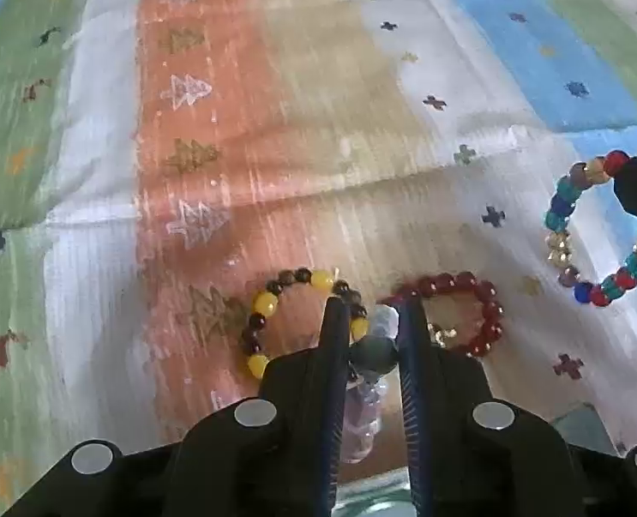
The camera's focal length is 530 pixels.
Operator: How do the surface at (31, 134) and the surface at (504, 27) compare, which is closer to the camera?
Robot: surface at (31, 134)
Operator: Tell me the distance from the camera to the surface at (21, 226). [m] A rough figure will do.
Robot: 0.33
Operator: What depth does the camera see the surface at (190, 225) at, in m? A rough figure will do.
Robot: 0.33
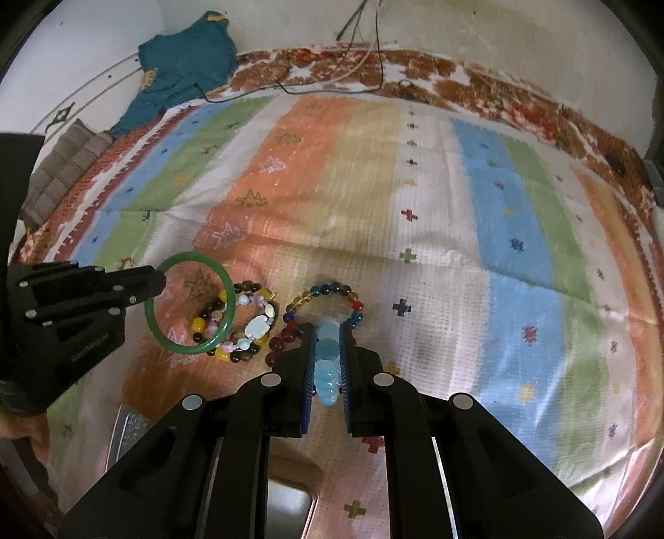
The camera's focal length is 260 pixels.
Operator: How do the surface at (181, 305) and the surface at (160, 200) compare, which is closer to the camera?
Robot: surface at (181, 305)
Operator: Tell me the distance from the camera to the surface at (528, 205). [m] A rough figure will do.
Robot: 0.29
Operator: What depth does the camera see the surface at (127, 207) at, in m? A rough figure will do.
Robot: 0.31
